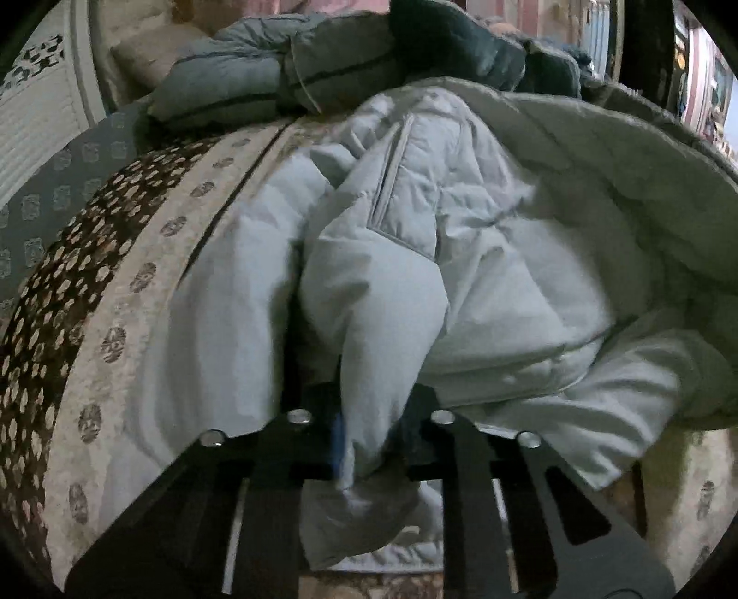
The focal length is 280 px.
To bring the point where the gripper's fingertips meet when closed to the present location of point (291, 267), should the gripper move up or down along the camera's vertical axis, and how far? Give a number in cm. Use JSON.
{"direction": "up", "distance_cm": 5.0}

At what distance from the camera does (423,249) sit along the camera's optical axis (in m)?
0.130

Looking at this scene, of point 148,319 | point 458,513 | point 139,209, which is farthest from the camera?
point 139,209

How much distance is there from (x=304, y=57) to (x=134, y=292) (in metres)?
0.797

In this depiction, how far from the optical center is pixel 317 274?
0.117 metres

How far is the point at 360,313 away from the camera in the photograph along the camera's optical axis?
9.7 cm

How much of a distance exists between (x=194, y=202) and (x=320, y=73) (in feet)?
1.817

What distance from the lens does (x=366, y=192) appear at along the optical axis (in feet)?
0.431

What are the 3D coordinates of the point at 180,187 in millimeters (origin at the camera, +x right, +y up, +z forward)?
(-396, 233, 479)

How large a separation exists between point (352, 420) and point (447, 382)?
3.08 inches

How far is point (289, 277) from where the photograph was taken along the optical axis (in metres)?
0.136

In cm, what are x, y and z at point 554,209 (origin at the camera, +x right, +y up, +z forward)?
(17.5, 8.1, 21.6)

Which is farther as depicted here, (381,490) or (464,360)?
(464,360)

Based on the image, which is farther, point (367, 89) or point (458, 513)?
point (367, 89)

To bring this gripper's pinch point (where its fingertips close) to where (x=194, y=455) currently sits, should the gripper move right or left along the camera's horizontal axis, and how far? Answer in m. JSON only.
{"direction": "left", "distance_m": 0.045}

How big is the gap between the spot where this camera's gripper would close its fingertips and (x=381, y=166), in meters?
0.106

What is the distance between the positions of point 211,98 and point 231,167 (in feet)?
1.534

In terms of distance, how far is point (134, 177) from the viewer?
0.594m

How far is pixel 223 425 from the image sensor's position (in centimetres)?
9.8

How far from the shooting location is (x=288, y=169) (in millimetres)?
172

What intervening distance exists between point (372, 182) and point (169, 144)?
1.058 m

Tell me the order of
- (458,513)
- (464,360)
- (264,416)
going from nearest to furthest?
1. (458,513)
2. (264,416)
3. (464,360)

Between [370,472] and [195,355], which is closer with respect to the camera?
[370,472]

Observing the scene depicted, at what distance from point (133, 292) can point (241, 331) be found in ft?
1.080

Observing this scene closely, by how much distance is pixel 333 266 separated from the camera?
0.370 feet

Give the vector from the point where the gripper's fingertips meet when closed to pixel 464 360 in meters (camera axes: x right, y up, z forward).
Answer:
(0.050, 0.003, 0.006)

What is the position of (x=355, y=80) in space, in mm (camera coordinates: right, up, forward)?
(-34, 622, 646)
